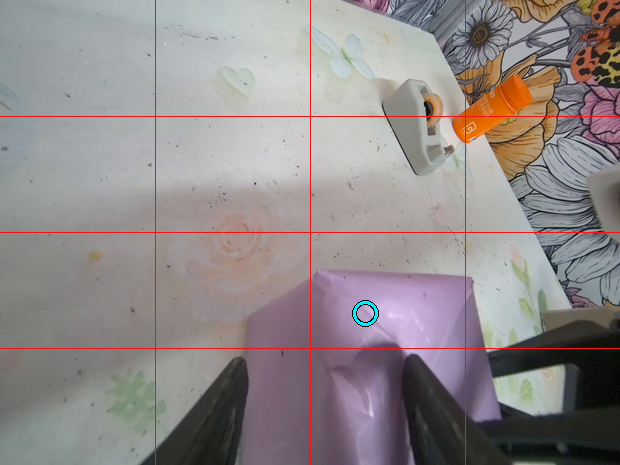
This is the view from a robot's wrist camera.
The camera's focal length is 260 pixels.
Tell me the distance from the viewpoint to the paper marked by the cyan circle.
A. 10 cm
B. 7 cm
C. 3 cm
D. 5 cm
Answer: A
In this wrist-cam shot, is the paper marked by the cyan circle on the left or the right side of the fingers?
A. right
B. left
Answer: A
